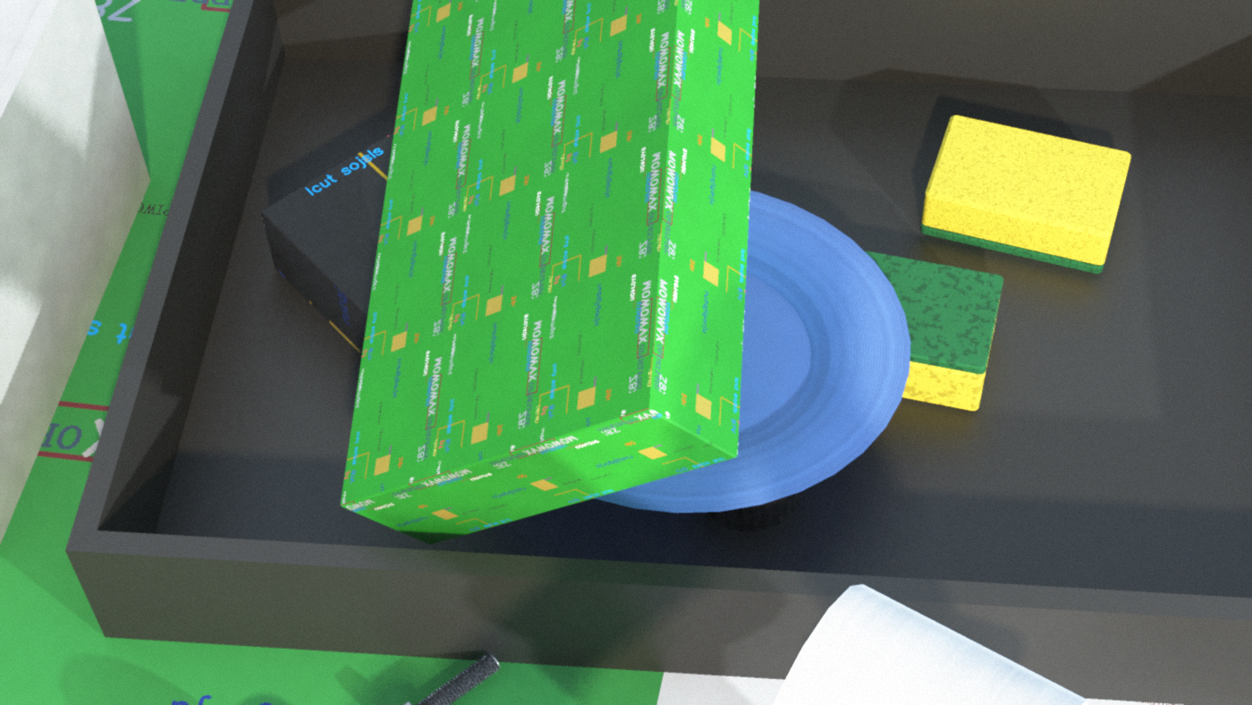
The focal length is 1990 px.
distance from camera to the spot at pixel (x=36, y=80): 95.1 centimeters
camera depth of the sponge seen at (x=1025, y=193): 104.3 centimeters
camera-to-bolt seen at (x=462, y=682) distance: 90.0 centimeters
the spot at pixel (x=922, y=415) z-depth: 99.5 centimeters
